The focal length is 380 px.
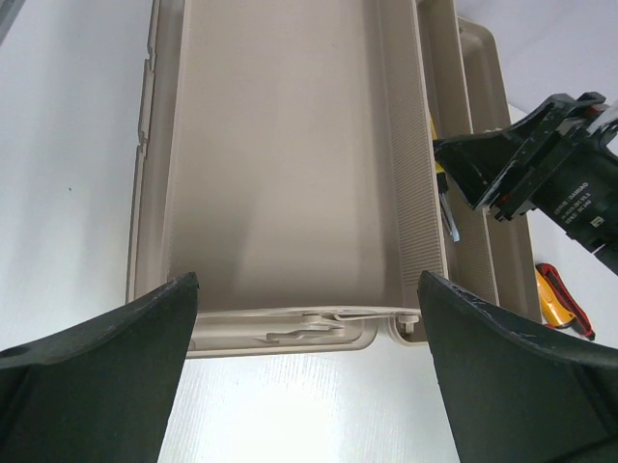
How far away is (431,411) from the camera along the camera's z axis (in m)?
0.476

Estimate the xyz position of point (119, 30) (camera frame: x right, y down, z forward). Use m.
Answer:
(-0.221, -0.234, 0.427)

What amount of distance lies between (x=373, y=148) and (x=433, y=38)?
244 mm

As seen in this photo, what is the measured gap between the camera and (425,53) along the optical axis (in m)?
0.440

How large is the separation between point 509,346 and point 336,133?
0.223m

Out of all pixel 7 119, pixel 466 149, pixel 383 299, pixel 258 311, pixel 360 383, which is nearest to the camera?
pixel 258 311

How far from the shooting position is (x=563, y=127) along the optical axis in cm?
25.0

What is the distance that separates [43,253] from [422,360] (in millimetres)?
442

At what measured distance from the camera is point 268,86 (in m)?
0.264

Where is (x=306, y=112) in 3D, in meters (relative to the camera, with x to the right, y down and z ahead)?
(-0.004, -0.088, 0.272)

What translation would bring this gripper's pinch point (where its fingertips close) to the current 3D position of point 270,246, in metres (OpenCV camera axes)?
(-0.024, -0.010, 0.091)

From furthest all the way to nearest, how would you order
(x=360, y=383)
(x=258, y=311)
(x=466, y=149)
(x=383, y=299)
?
(x=360, y=383) → (x=466, y=149) → (x=383, y=299) → (x=258, y=311)

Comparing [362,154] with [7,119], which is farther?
[7,119]

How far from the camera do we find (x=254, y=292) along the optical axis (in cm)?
23.0

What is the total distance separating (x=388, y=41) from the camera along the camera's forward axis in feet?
1.018

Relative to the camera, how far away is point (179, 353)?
0.419 ft

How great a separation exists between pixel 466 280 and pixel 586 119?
0.179 meters

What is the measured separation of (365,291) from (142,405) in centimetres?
18.0

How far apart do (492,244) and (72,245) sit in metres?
0.494

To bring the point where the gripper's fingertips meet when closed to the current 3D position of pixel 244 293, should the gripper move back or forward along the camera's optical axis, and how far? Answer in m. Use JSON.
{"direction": "forward", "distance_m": 0.078}

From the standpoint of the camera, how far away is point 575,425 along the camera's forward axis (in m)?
0.062

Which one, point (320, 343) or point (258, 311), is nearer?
point (258, 311)

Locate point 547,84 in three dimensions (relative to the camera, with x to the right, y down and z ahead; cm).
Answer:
(40.2, -25.7, 64.0)

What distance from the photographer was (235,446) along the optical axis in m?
0.375

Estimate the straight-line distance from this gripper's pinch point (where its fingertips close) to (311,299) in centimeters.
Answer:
9.7

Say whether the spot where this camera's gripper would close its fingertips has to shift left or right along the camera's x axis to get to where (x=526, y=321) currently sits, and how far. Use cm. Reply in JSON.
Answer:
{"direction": "right", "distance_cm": 5.5}

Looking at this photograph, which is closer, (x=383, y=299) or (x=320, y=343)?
(x=383, y=299)
